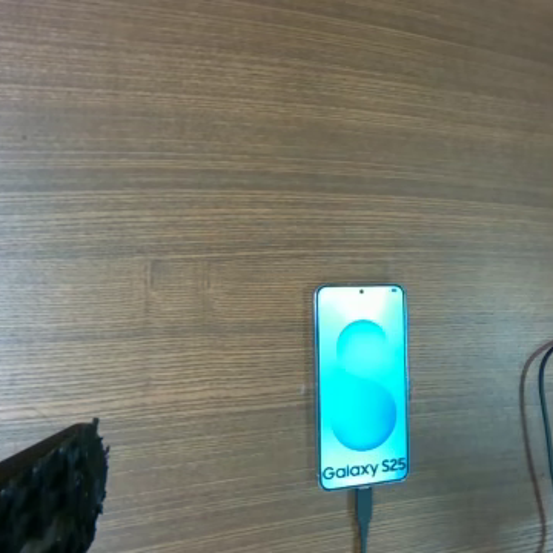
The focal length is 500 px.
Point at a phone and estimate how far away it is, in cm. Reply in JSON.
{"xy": [361, 312], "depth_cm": 36.6}
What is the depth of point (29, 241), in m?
0.306
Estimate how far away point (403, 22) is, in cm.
40.3
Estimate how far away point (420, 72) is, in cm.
40.6
